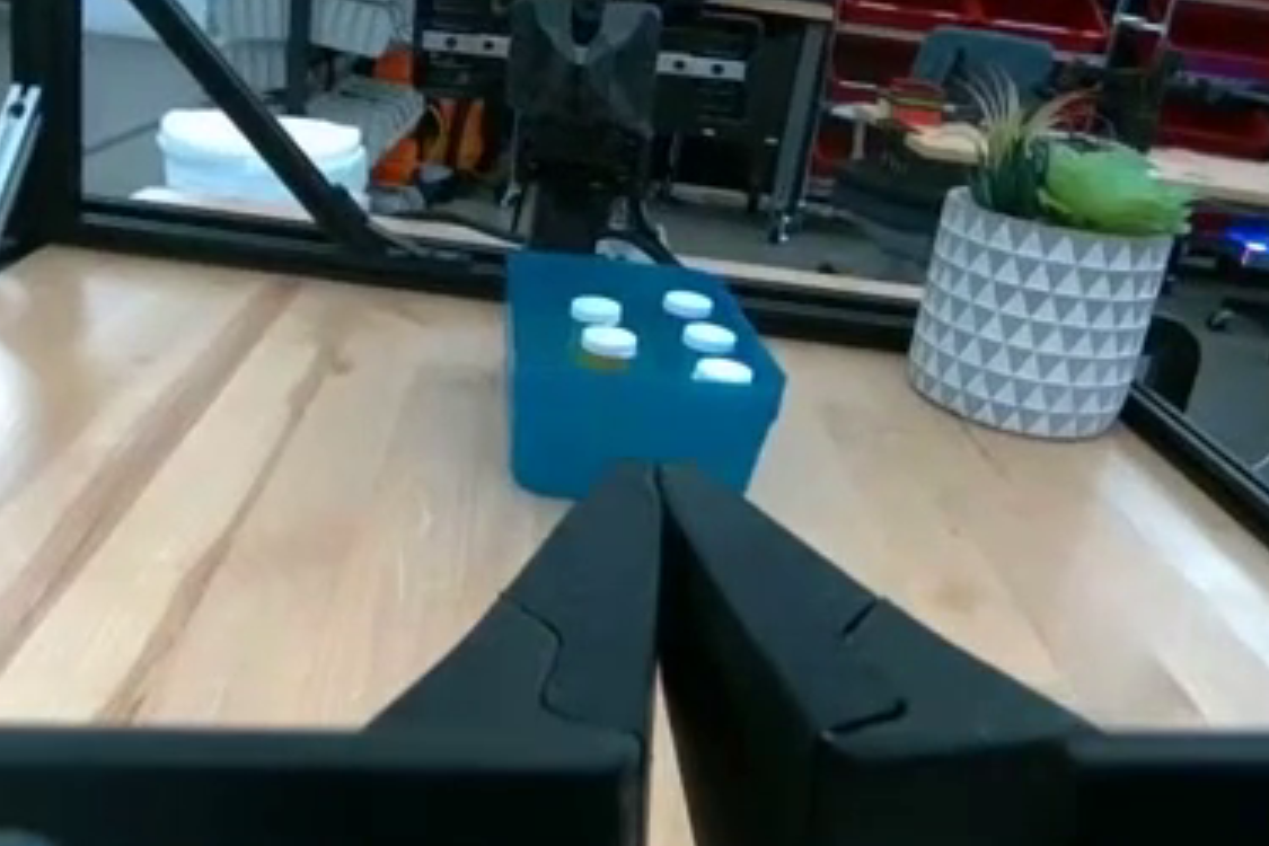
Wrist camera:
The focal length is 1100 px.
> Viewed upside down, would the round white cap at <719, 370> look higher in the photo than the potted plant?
yes
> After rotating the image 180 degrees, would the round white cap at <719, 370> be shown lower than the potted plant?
no
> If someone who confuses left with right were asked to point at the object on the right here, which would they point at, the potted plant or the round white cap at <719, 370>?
the round white cap
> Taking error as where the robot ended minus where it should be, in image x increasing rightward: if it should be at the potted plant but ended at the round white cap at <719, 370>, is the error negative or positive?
negative
